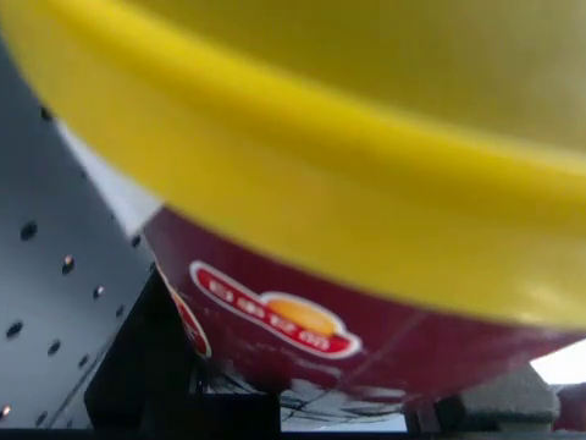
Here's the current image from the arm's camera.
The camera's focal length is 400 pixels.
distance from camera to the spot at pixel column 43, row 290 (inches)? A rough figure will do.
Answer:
5
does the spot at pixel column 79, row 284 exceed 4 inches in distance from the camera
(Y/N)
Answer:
Y
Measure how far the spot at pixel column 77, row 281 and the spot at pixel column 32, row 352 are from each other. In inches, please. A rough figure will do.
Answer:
1
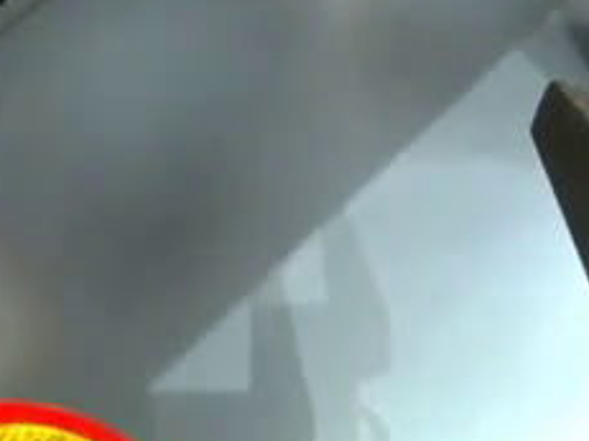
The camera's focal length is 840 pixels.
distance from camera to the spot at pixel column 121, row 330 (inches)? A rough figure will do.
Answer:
12
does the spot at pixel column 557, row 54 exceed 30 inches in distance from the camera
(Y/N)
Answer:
N
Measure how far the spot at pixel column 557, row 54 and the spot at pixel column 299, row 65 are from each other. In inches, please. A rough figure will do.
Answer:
4
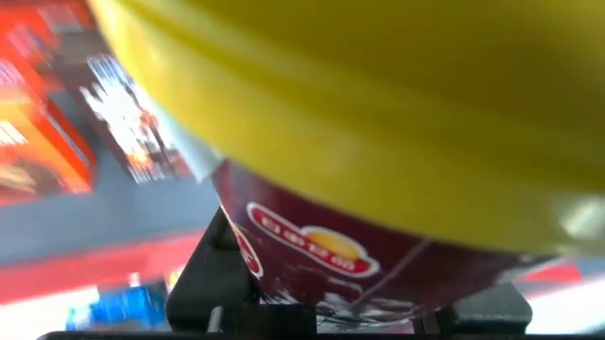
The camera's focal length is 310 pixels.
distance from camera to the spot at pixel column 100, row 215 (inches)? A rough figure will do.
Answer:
12
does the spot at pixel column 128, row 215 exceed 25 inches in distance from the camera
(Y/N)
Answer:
N
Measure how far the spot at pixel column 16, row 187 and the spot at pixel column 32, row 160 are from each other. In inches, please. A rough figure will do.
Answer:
2
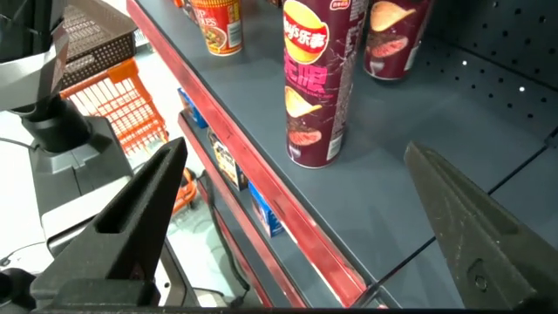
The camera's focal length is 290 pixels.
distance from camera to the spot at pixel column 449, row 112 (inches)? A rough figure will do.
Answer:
15
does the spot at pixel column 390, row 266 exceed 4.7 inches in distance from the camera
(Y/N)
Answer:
Y
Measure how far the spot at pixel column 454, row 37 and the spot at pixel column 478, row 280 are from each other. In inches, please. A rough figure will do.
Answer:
16
